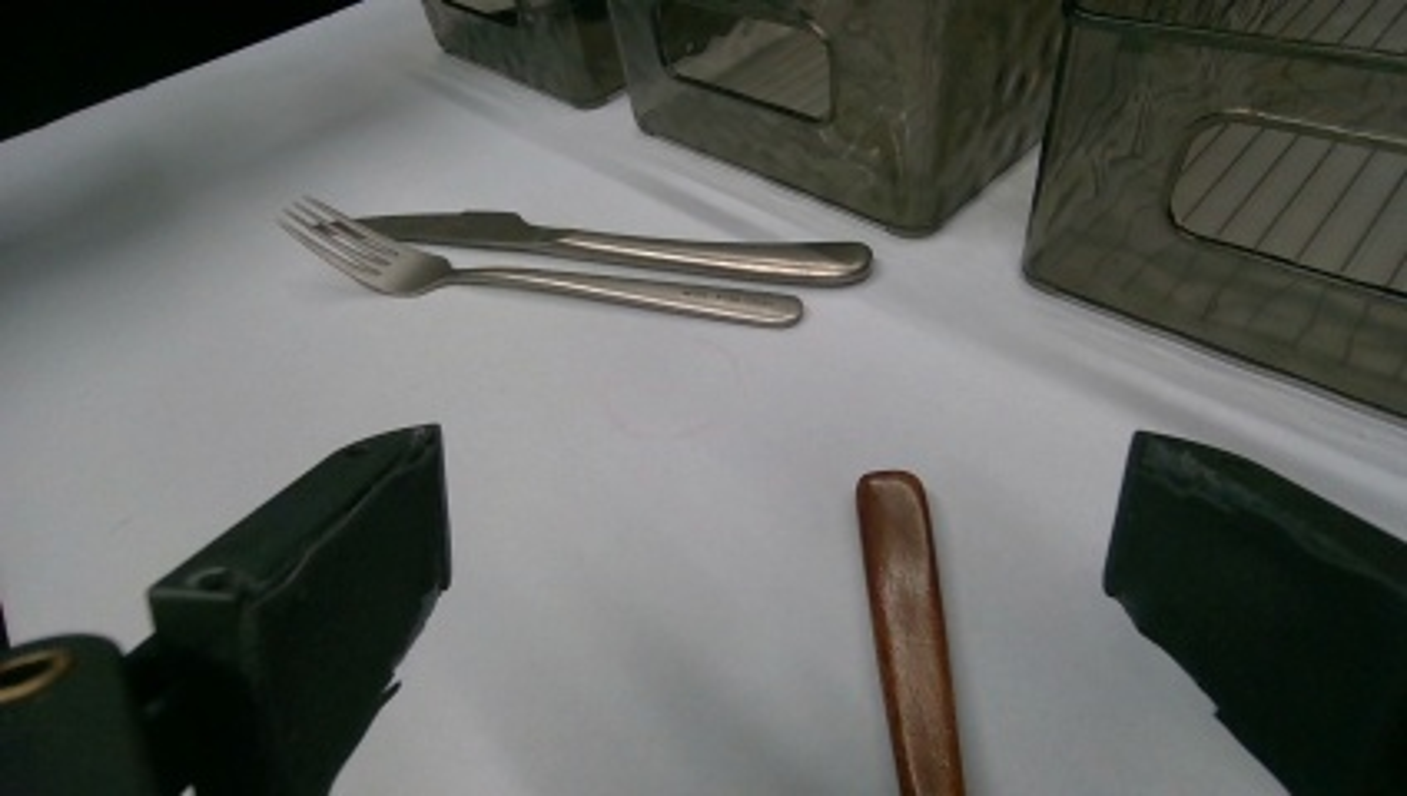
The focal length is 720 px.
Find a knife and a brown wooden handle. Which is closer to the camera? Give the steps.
Knife: at (632, 250), depth: about 24.6 cm
Brown wooden handle: at (904, 615), depth: about 14.6 cm
Comparison: 14.6 < 24.6
Closer: brown wooden handle
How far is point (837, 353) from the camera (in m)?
0.204
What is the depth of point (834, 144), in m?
0.232
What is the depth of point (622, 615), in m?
0.161
